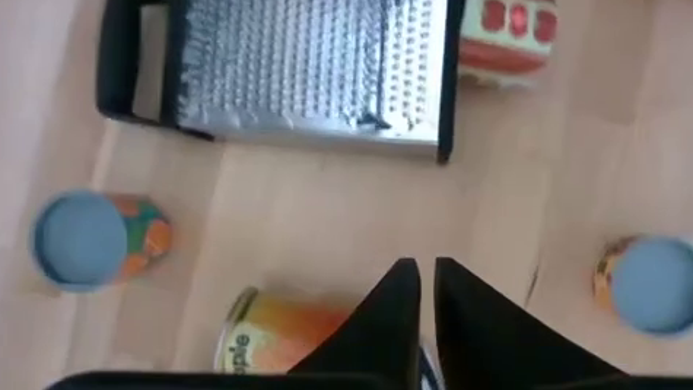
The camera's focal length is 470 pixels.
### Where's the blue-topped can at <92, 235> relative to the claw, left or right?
Left

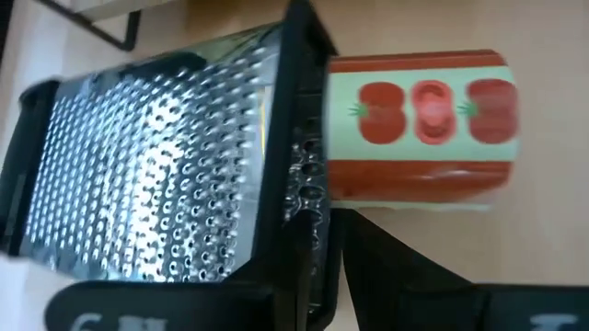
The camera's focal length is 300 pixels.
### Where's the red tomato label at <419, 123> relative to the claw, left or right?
Right

